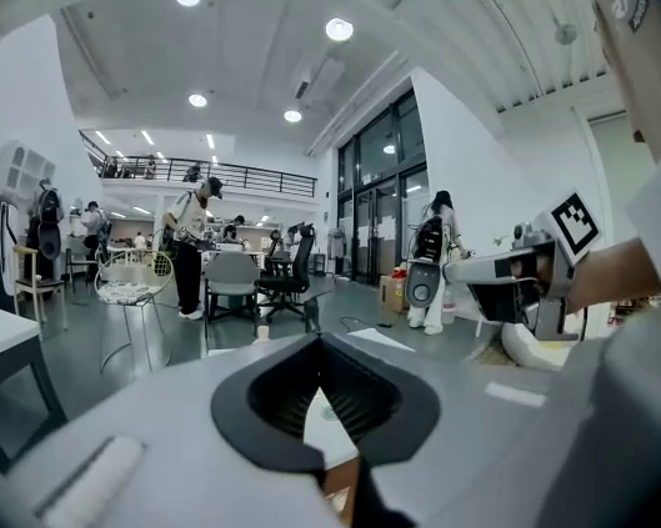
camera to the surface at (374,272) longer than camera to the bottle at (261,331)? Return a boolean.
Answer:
true
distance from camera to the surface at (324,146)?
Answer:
5.719 m
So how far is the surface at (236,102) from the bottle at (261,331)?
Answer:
6.761 m
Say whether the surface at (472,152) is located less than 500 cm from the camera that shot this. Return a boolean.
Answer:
true
